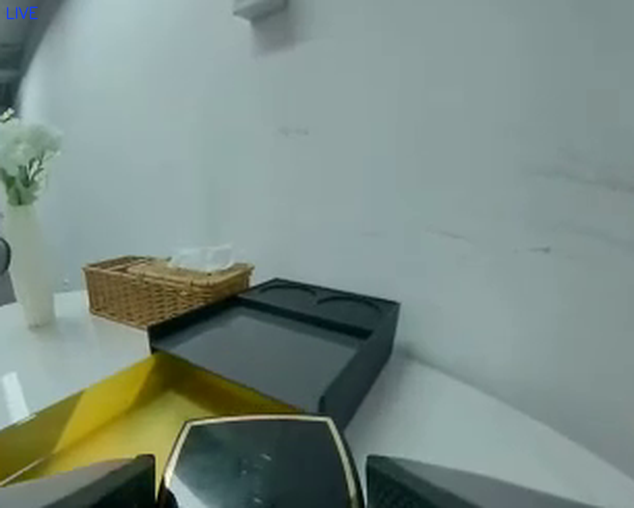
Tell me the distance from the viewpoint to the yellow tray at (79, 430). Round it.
20 cm
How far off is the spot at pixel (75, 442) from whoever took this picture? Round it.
19 cm
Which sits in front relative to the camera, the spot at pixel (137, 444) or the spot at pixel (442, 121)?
the spot at pixel (137, 444)
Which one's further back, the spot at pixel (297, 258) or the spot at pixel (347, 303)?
the spot at pixel (297, 258)
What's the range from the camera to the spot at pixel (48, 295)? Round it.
43 cm
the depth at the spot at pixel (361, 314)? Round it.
39 cm
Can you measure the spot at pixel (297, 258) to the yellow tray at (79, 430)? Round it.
41 cm
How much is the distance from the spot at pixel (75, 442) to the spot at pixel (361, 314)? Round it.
34 cm
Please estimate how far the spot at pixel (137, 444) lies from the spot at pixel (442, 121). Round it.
49 cm
